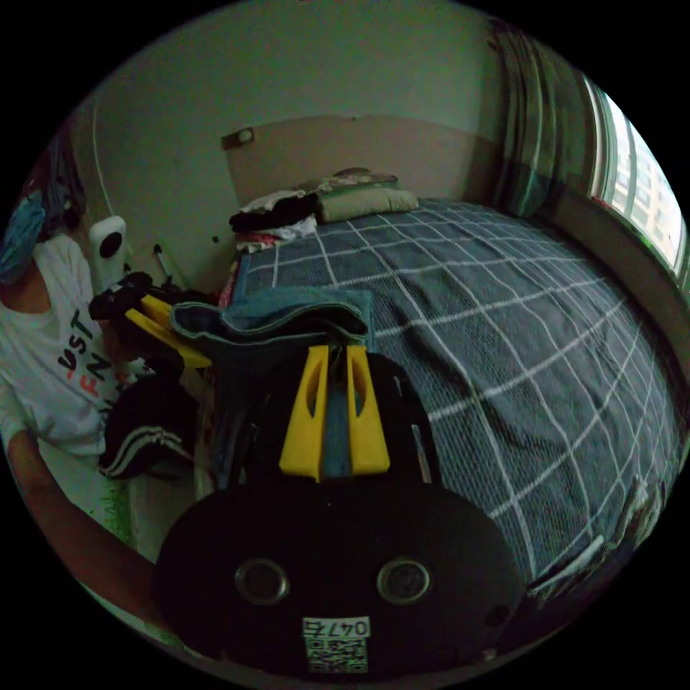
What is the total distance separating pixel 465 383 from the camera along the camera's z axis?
0.32 metres

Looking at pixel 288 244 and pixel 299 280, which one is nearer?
pixel 299 280

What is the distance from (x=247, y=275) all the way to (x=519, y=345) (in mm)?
775

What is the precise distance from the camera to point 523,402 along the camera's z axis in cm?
28.9

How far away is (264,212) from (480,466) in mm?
954

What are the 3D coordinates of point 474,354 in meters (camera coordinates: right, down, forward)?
(0.253, 0.006, 0.361)

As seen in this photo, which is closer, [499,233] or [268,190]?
[499,233]

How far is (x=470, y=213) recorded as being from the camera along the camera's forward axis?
91.3 centimetres

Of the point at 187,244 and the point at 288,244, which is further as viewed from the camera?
the point at 187,244

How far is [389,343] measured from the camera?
395 millimetres

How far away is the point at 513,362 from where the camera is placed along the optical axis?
1.114 feet

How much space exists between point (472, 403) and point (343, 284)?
40.6 cm

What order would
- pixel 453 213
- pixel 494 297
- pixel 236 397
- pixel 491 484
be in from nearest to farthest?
pixel 491 484 < pixel 236 397 < pixel 494 297 < pixel 453 213

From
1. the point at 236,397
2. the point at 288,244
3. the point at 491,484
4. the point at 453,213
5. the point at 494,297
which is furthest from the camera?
the point at 453,213

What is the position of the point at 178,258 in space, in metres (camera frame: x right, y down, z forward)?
(-1.239, -0.681, 1.079)

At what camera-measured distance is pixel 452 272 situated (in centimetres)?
51.8

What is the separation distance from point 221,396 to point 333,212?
0.85 m

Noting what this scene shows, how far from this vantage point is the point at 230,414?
30.6 centimetres

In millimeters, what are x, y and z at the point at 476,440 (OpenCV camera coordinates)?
(206, 142, 269)

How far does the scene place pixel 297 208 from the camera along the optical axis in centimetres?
66.2

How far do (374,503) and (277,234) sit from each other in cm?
84.3

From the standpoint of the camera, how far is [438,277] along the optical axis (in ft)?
1.66

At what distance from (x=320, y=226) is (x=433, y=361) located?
0.79m
